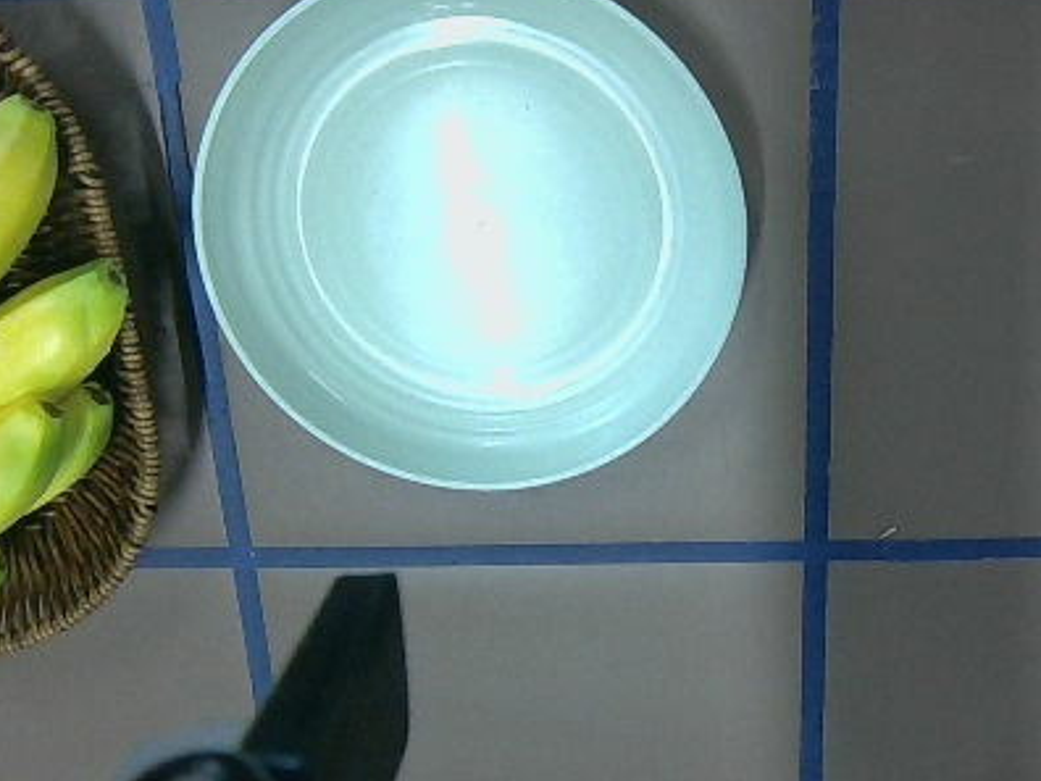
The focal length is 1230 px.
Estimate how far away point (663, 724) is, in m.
0.535
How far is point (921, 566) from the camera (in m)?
0.507
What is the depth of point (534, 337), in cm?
46.6
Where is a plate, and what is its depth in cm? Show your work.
Pixel: (471, 227)
Edge pixels: (195, 222), (745, 222)
Size in pixels = 745 - 195 = 550 px
True size ≈ 19.5 cm
Depth = focal length × true size / size in pixels = 1230 × 19.5 / 550 = 43.6 cm
